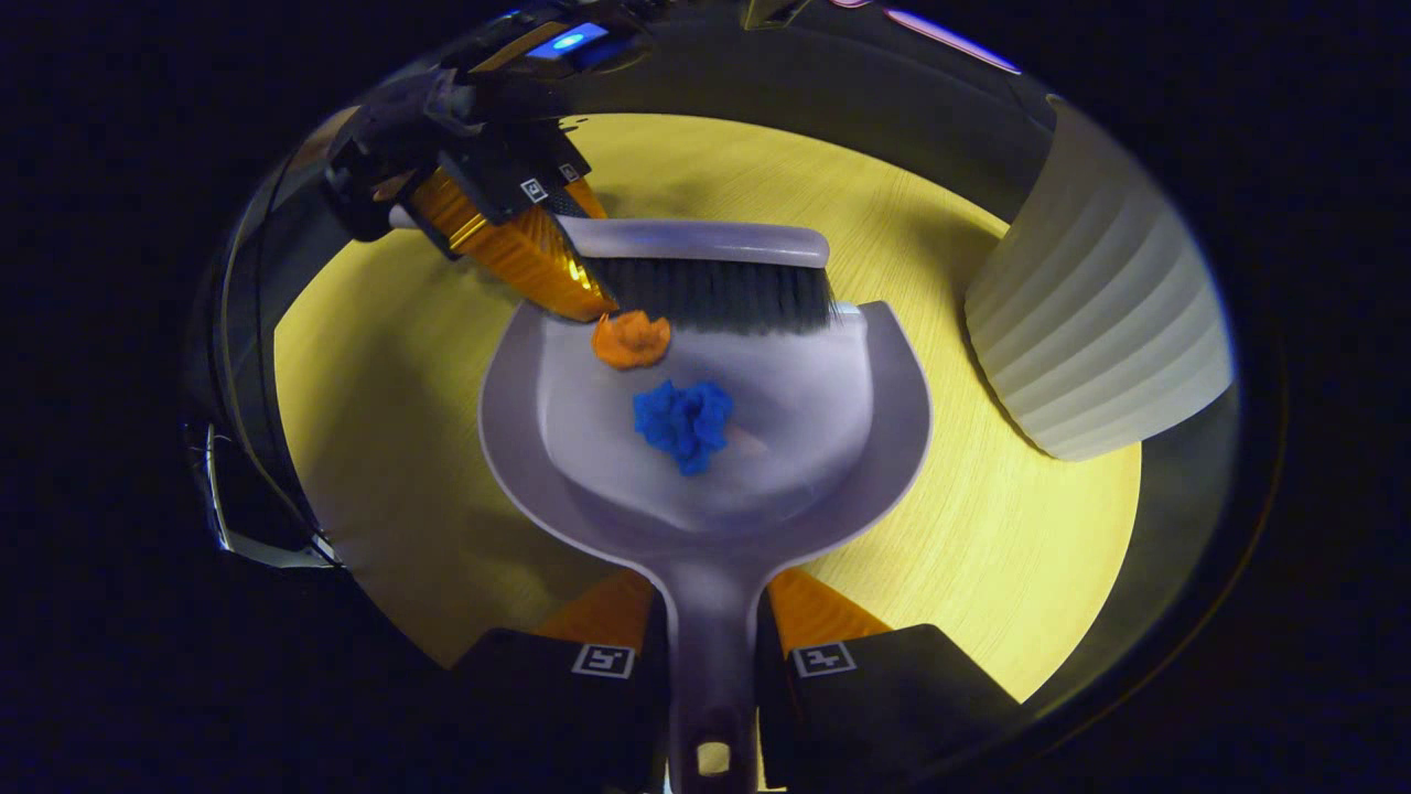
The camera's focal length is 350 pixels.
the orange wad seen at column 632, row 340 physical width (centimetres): 4.0
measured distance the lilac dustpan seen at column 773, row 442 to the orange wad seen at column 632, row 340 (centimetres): 8.6
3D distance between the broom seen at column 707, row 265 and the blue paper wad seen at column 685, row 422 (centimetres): 8.5
